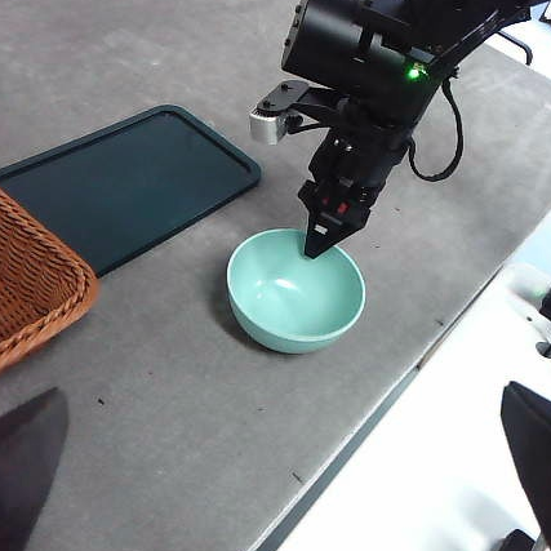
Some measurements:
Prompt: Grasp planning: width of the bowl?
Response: 120 mm

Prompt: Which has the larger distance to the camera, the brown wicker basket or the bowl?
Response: the bowl

